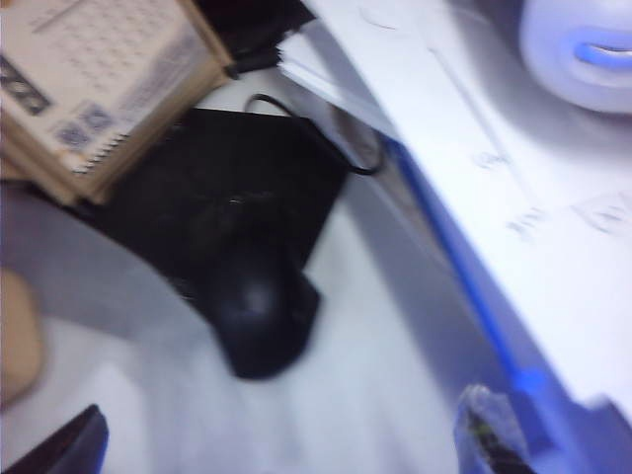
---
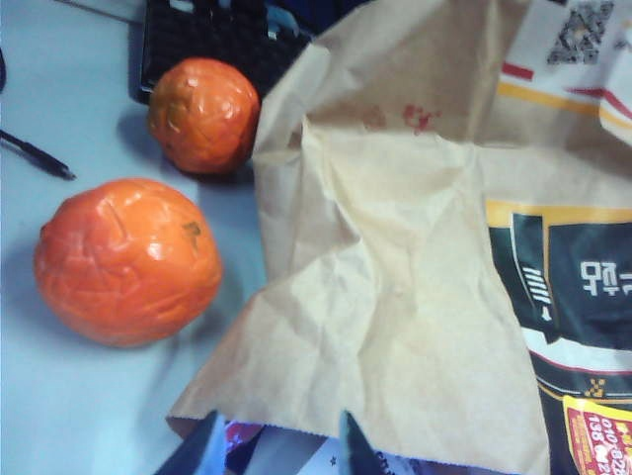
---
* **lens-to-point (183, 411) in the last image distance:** 0.179 m.
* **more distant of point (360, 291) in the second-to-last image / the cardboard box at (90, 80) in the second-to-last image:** The cardboard box at (90, 80) in the second-to-last image.
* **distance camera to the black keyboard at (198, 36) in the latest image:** 0.391 m.
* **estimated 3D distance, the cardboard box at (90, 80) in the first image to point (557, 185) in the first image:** 0.322 m.
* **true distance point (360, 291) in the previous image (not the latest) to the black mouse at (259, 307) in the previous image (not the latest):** 0.059 m.
